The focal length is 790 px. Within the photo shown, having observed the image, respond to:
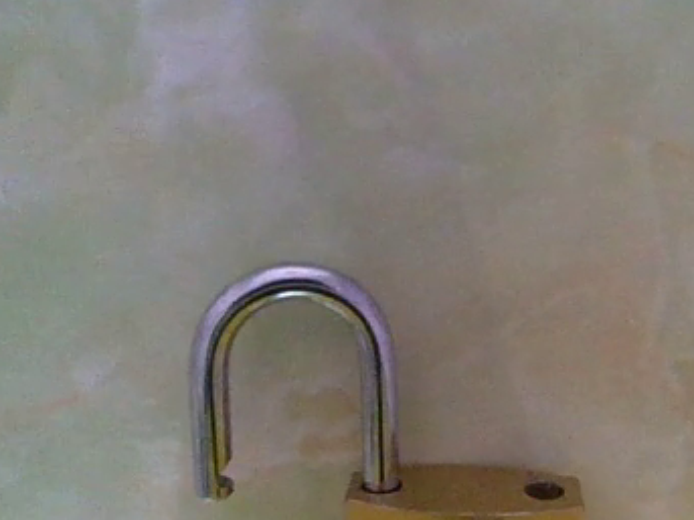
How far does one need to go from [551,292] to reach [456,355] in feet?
0.040

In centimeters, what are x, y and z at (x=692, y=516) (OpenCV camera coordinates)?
(4.0, 3.0, 8.5)

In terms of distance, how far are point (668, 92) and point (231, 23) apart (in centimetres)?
4.4

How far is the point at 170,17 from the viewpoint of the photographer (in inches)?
3.16

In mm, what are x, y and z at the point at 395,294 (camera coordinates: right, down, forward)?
(5, 4, 83)

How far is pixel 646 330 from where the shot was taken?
0.269ft

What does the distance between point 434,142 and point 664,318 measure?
3.1 cm

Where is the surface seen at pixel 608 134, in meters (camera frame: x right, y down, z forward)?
(0.027, -0.013, 0.079)

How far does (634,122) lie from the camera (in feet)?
0.257

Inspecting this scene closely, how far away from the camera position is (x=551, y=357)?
83 millimetres

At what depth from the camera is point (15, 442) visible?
9.0cm

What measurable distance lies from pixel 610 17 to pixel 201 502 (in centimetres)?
6.8

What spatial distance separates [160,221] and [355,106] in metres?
0.023

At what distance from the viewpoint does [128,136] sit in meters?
0.083

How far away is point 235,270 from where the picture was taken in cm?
8.4

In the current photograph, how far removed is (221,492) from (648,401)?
0.048 m

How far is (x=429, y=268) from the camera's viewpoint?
0.083 m

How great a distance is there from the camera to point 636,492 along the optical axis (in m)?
0.085
